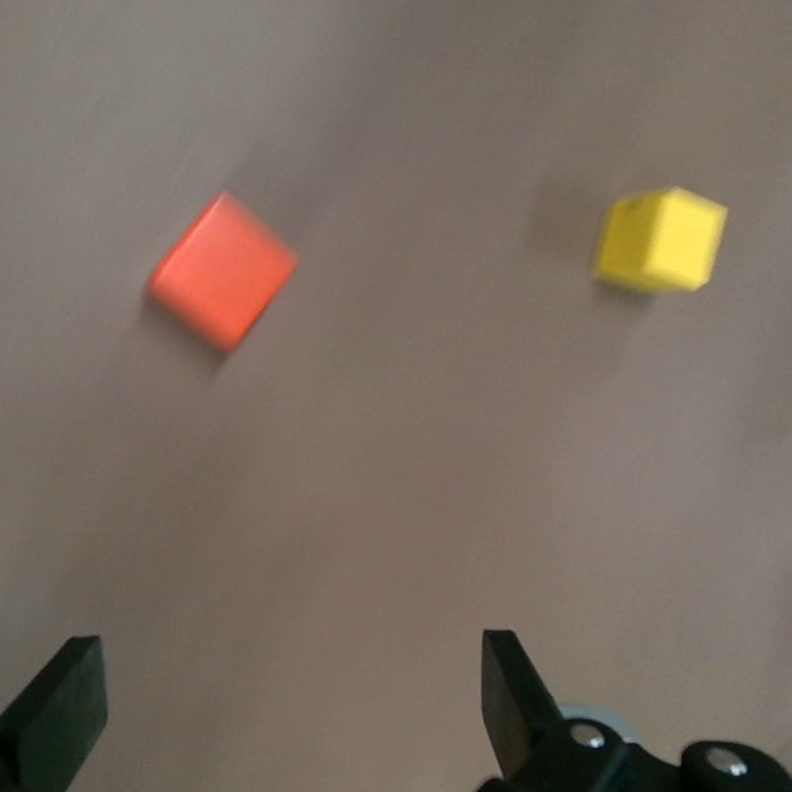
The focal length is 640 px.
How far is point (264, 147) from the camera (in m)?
0.354
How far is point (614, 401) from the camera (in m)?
0.460
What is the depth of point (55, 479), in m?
0.335
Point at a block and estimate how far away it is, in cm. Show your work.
Position in the image: (226, 268)
Edges: (180, 238), (268, 305)
Size in pixels = sqrt((268 - 180)^2 + (305 - 238)^2) = 111 px
True size: about 5.2 cm
Distance = focal length * true size / size in pixels = 640 * 5.2 / 111 = 30.0 cm
